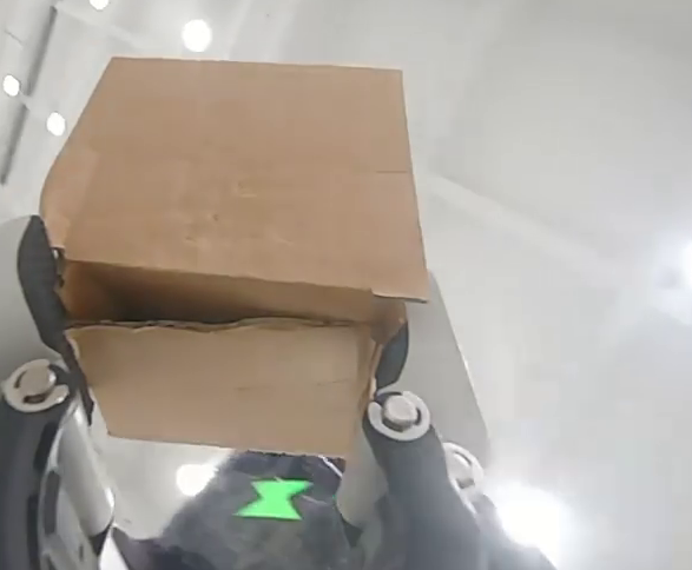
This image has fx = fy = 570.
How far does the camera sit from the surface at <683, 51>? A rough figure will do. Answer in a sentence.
From the viewpoint of this photo, the surface at <683, 51> is 18 ft away.
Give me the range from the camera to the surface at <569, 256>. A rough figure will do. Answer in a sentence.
The depth of the surface at <569, 256> is 19 ft.
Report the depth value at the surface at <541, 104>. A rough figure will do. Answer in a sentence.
The surface at <541, 104> lies at roughly 19 ft from the camera.
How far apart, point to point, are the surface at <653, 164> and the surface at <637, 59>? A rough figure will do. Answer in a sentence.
The segment joining the surface at <653, 164> and the surface at <637, 59> has a length of 3 ft.
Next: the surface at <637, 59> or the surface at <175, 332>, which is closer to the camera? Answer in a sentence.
For the surface at <637, 59> versus the surface at <175, 332>, closer to the camera is the surface at <175, 332>.
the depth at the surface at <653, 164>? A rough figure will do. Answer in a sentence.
The estimated depth of the surface at <653, 164> from the camera is 19 ft.
